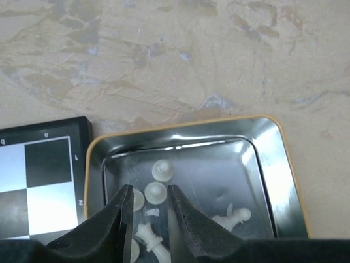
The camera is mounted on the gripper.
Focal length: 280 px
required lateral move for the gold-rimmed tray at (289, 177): right
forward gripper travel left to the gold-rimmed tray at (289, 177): 1.1cm
